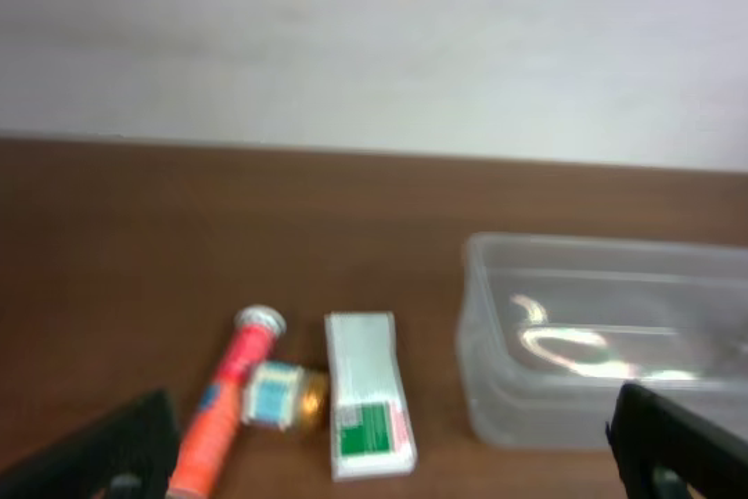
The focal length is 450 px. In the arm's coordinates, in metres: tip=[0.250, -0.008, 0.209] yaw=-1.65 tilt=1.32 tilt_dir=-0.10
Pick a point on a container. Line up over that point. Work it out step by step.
Container: pixel (704, 320)
Where the gripper would land: below the picture
Gap right in the picture ≈ 0.309 m
Gap up in the picture ≈ 0.227 m
Picture right, in the arm's axes = (cos(yaw), sin(yaw)) = (cos(-1.65), sin(-1.65)) = (-0.079, -0.997)
Picture up, in the arm's axes = (-sin(yaw), cos(yaw)) = (0.997, -0.079)
Move = gap right × picture right + gap up × picture up = 0.309 × (-0.079, -0.997) + 0.227 × (0.997, -0.079) = (0.202, -0.326) m
Goal = tip + move = (0.250, -0.008) + (0.202, -0.326) = (0.452, -0.334) m
Length of the move = √(0.202² + (-0.326)²) = 0.384 m
Lined up to begin with (within 0.02 m)? 0.384 ≥ 0.02, so no
